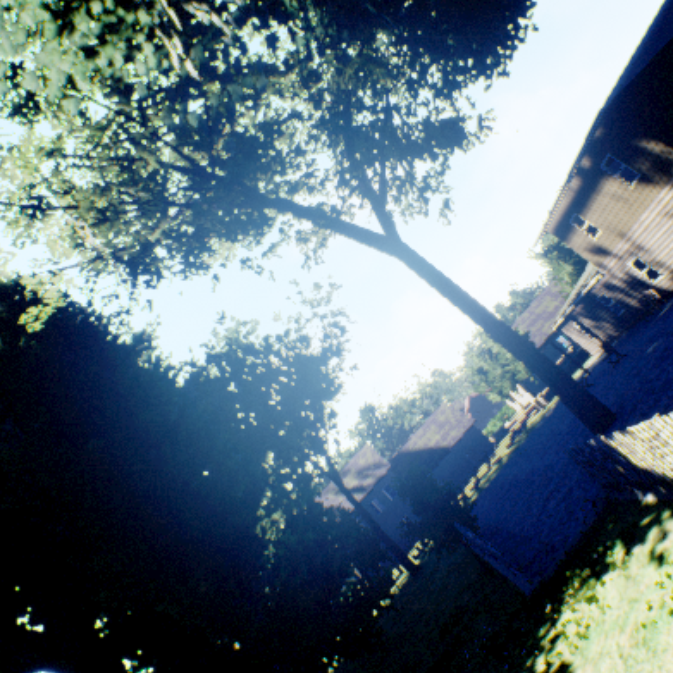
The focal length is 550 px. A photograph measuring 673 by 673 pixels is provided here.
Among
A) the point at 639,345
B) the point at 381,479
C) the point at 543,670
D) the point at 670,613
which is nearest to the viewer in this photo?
the point at 670,613

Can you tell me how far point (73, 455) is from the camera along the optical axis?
80.1 feet

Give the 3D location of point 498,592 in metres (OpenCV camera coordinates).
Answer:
(5.41, 8.36, 18.68)

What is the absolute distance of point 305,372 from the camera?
34180mm

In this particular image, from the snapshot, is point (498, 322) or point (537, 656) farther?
point (498, 322)

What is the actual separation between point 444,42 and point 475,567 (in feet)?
65.7

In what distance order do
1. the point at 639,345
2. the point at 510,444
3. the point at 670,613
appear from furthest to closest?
the point at 510,444 > the point at 639,345 > the point at 670,613

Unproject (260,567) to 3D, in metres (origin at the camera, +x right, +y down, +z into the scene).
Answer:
(-3.17, 9.86, 25.35)

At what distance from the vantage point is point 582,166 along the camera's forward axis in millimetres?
22989

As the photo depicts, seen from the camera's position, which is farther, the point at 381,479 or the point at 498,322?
the point at 381,479

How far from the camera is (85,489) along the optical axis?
2462cm

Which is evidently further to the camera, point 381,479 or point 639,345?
point 381,479

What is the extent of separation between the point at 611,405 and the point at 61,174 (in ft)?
74.9

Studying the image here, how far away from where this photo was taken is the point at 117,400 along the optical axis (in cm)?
2464

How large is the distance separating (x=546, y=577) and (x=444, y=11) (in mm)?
13165

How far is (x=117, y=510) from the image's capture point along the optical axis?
23241mm

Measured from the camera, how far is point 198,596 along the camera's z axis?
70.0 feet

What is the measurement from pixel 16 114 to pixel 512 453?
33357 millimetres

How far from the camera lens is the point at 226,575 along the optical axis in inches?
963

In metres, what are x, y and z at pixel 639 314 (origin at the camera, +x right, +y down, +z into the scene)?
(16.44, -1.30, 28.61)

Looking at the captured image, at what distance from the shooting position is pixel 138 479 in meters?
23.9

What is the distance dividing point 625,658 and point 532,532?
902 centimetres

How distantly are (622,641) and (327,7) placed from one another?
12.1 metres
